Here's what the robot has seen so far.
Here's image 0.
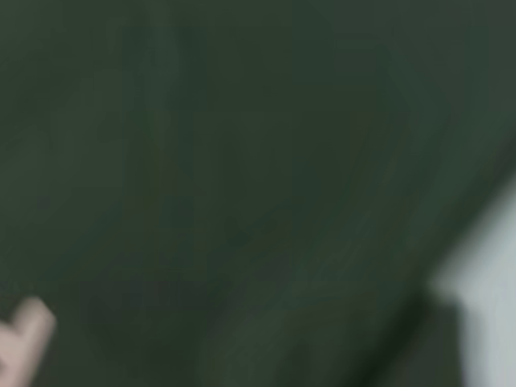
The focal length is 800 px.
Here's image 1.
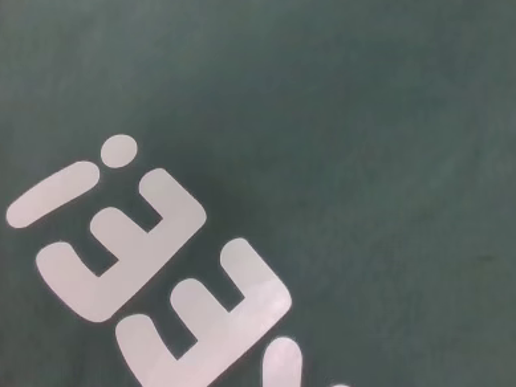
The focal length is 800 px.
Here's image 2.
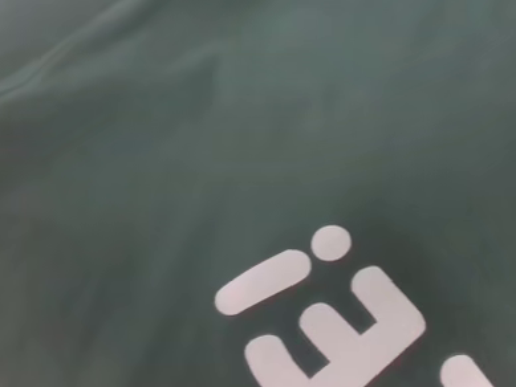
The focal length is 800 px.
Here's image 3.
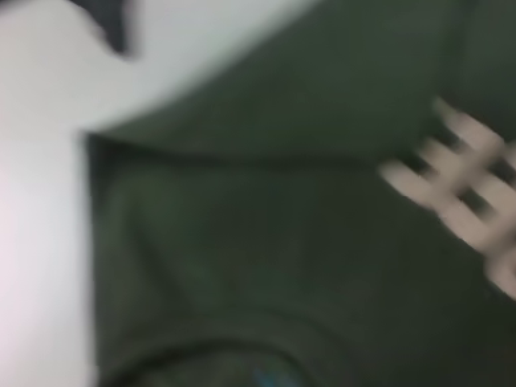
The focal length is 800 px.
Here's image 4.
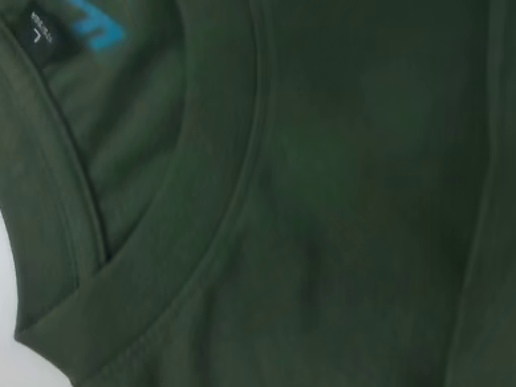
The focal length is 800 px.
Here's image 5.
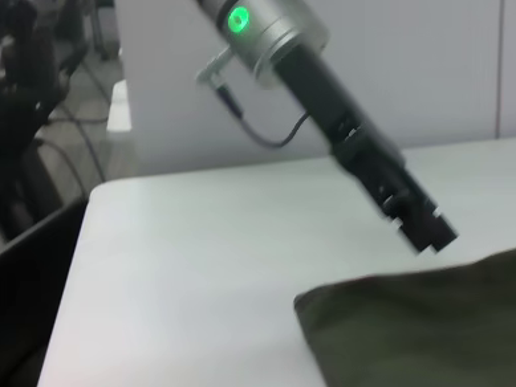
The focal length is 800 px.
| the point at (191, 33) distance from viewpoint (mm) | 812 |
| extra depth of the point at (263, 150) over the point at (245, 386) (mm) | 402 |
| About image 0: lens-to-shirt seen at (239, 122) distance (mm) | 417 |
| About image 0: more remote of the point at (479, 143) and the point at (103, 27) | point at (103, 27) |
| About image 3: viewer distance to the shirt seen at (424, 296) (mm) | 368 |
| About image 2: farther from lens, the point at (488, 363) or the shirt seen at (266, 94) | shirt seen at (266, 94) |
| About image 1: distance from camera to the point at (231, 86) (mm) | 301 |
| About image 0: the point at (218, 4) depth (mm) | 474 |
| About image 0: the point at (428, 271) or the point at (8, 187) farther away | point at (8, 187) |
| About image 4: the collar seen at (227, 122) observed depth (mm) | 241 |
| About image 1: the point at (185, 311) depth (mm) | 263 |
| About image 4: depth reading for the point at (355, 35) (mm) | 236 |
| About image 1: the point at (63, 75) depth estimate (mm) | 317 |
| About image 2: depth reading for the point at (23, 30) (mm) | 373 |
